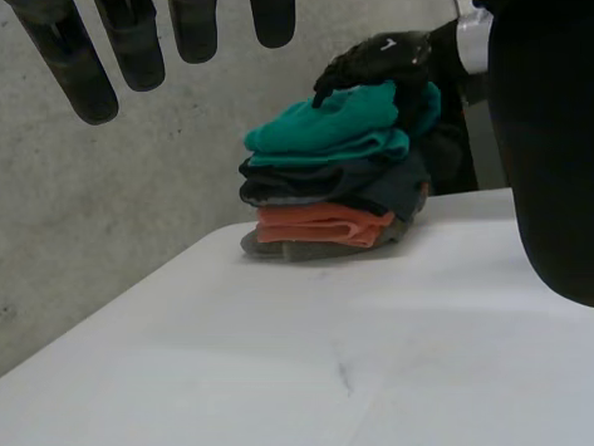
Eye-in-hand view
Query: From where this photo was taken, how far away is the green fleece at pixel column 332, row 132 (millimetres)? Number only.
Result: 598
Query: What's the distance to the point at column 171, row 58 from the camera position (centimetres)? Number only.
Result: 95.4
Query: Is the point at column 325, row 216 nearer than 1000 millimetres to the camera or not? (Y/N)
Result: Y.
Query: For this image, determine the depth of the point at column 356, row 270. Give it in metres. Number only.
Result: 0.598
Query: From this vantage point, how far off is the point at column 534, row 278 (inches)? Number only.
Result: 18.2
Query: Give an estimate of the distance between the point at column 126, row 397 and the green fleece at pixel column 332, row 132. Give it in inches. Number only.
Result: 14.7
